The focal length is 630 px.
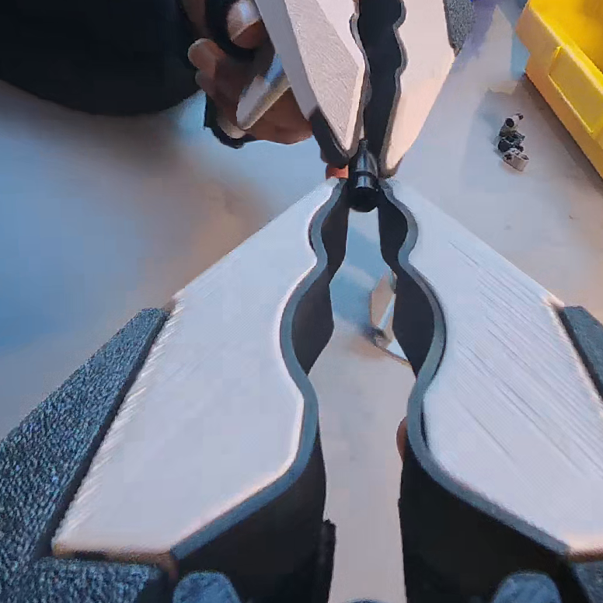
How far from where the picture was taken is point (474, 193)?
34.9cm

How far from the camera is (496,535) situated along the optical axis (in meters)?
0.07

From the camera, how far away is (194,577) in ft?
0.21

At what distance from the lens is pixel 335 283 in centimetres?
28.0

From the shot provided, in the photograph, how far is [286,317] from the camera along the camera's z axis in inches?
3.72

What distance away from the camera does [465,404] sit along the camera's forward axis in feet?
0.26

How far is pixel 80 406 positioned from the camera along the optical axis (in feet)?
0.28

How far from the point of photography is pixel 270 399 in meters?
0.08
